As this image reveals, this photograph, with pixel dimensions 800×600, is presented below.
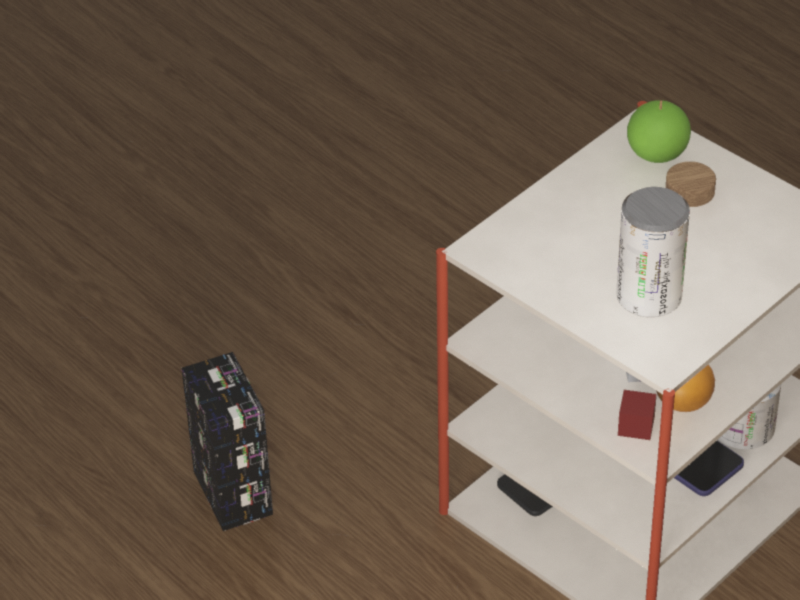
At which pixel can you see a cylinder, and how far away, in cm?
(692,182), 243.1 cm

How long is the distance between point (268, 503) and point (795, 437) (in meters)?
0.598

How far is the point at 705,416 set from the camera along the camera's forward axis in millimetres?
2397

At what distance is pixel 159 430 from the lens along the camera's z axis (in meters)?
2.770

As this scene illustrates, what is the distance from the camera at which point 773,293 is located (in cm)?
233.7

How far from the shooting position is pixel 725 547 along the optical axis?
261.3 cm

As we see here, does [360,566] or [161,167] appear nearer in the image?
[360,566]

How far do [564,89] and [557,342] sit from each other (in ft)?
2.698

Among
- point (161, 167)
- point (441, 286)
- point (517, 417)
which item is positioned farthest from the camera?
point (161, 167)

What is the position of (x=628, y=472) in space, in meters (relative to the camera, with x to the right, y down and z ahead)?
(0.248, 0.187, 2.520)

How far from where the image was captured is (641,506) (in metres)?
2.484

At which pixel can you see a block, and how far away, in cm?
(637, 414), 235.4 cm

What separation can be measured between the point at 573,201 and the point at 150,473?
0.629 m

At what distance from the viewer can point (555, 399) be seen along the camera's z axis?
2419 millimetres

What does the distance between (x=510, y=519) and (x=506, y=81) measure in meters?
0.813

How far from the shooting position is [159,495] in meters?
2.695

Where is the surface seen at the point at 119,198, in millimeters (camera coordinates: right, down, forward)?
(-371, -134, 3077)

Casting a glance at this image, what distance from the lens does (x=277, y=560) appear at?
2621mm

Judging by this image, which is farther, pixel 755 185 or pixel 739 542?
pixel 739 542
